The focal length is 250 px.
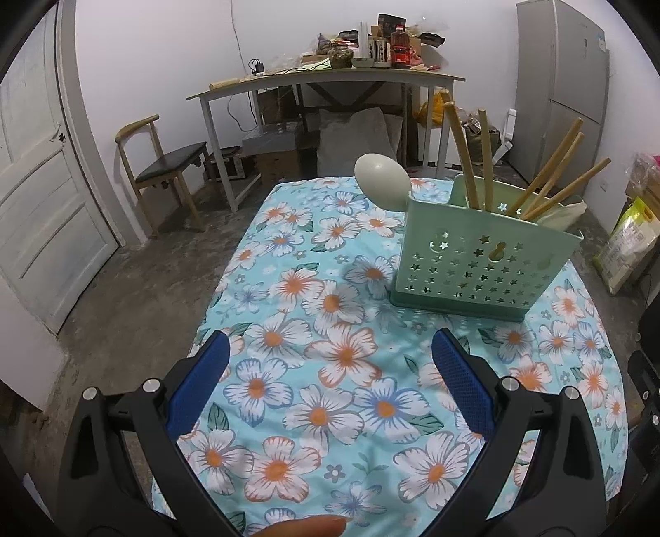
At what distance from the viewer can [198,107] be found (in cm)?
146.5

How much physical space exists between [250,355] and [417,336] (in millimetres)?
172

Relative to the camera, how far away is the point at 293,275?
1.005ft

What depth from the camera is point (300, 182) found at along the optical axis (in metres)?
0.51

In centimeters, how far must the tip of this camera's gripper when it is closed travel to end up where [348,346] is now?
12.3

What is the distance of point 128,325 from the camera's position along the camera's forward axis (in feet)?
2.73

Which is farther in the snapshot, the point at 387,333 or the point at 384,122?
the point at 384,122

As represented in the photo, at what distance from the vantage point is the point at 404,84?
135.7 centimetres

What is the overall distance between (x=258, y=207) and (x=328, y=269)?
1228 mm

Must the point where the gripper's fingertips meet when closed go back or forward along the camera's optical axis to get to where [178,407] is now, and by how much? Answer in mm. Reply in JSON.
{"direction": "back", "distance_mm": 72}

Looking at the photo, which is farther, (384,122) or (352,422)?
(384,122)

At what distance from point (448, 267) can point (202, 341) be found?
10.98 inches

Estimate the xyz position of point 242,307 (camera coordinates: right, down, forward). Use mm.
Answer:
(-108, 54, 291)

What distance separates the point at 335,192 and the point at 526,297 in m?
0.35

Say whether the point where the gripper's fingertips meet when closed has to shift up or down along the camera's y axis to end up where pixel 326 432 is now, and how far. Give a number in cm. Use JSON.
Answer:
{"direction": "down", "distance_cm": 11.1}

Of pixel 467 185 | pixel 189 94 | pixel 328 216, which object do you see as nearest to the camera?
pixel 467 185

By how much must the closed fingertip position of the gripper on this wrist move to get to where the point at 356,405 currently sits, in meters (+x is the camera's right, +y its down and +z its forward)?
(0.022, 0.092, 0.070)

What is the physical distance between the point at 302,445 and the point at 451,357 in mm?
164

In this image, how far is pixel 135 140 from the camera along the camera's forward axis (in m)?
1.03

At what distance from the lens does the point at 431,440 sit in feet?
0.55

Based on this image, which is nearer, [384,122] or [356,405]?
[356,405]

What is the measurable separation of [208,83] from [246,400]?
7.305 feet

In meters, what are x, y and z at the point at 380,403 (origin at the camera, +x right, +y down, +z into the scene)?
(0.043, 0.126, 0.200)

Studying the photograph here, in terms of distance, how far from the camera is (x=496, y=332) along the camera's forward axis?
23.8 cm

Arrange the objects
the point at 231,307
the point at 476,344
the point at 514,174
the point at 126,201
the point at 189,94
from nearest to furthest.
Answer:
the point at 476,344 < the point at 231,307 < the point at 126,201 < the point at 189,94 < the point at 514,174

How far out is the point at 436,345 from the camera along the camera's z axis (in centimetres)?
10.6

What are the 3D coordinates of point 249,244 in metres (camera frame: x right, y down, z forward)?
(-0.130, -0.029, 0.386)
